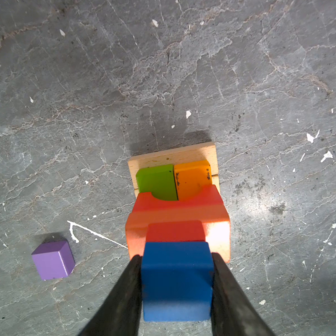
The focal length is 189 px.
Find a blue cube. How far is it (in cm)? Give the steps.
Pixel: (176, 279)
Edges: (141, 282), (212, 280)
Apparent size = sqrt((212 - 141)^2 + (282 - 280)^2) = 71 px
Real size ≈ 2.9 cm
Depth = focal length * real size / apparent size = 189 * 2.9 / 71 = 7.7 cm
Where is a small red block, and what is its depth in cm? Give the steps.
Pixel: (176, 231)
Edges: (147, 232), (204, 230)
Apparent size = sqrt((204 - 147)^2 + (232 - 230)^2) = 57 px
Real size ≈ 3.0 cm
Depth = focal length * real size / apparent size = 189 * 3.0 / 57 = 9.9 cm
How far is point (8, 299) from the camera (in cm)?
21.7
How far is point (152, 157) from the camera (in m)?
0.16
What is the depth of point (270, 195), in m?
0.18
